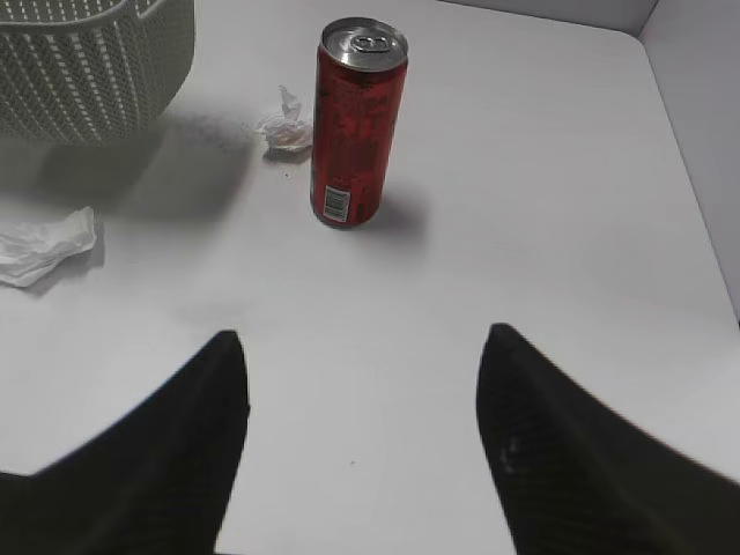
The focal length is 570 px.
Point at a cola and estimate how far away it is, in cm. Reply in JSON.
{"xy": [356, 121], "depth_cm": 35.8}
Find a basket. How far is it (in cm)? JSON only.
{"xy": [94, 59], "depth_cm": 32.8}
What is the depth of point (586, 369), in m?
0.395
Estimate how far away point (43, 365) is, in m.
0.350
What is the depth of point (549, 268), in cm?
44.4
